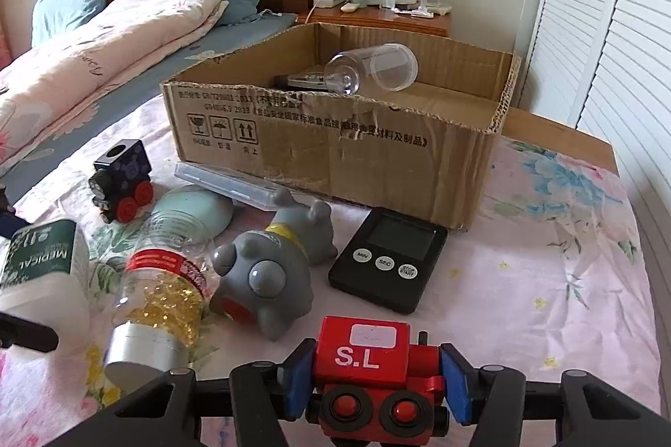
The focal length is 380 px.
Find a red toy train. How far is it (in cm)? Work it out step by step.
Location: (379, 387)
Endpoints: (313, 380), (443, 393)
Span in the image = √((443 - 313)² + (393 - 380)²) = 131 px
True span ≈ 4.5 cm
Distance from the camera = focal length · true span / span in the image = 380 · 4.5 / 131 = 13.1 cm
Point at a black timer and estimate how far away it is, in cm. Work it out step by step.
Location: (387, 263)
Endpoints: (349, 242), (430, 274)
Span in the image = √((430 - 349)² + (274 - 242)²) = 87 px
True span ≈ 5.2 cm
Distance from the camera = focal length · true span / span in the image = 380 · 5.2 / 87 = 22.7 cm
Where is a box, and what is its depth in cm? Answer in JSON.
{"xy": [412, 151], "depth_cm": 21.2}
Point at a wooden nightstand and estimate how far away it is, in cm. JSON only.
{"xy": [370, 16], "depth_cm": 99.4}
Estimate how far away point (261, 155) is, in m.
0.256
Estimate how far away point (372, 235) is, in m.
0.232
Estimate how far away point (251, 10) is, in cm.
98.9
